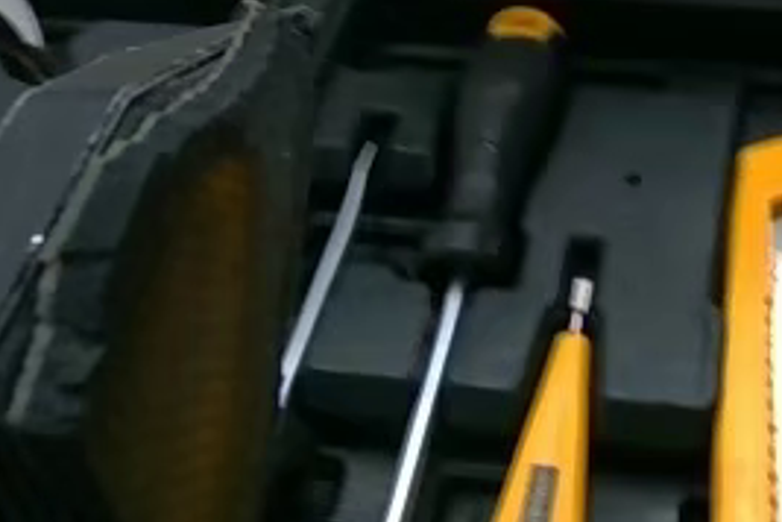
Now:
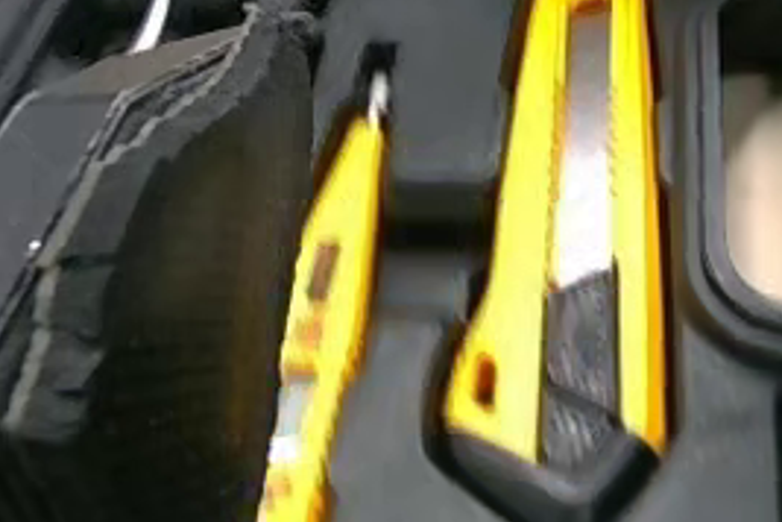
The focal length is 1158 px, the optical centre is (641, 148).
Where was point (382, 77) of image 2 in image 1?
[585, 281]
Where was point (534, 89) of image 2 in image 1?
[743, 300]
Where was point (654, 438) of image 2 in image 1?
out of view
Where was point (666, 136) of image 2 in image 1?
out of view
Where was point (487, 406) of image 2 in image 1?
out of view
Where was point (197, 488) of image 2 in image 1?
on the gripper
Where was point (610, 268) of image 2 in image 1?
out of view
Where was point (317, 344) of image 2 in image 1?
out of view
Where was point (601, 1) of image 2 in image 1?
out of view
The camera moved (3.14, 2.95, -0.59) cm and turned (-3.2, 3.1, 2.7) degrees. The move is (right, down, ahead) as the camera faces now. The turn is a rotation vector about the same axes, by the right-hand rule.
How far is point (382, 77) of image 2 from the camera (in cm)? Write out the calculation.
Match in image 1: (585, 281)
Lens distortion: small
With the camera's turn undone = (585, 281) rotated by (3.2, -3.1, -2.7) degrees = (527, 220)
Disparity in x = 527 - 382 = 145 px
Pixels from centre = 527 - 641 = -114 px
Depth = (focal length * move right - pixels from centre * move ahead) / disparity = (1158 * 3.14 - (-114) * (-0.59)) / 145 = (3636.12 - 67.26) / 145 = 3568.86 / 145 = 24.6 cm
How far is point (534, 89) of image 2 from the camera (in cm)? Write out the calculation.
Match in image 1: (743, 300)
Lens distortion: small
With the camera's turn undone = (743, 300) rotated by (3.2, -3.1, -2.7) degrees = (685, 231)
Disparity in x = 685 - 534 = 151 px
Pixels from centre = 685 - 641 = 44 px
Depth = (focal length * move right - pixels from centre * move ahead) / disparity = (1158 * 3.14 - 44 * (-0.59)) / 151 = (3636.12 - (-25.96)) / 151 = 3662.08 / 151 = 24.3 cm
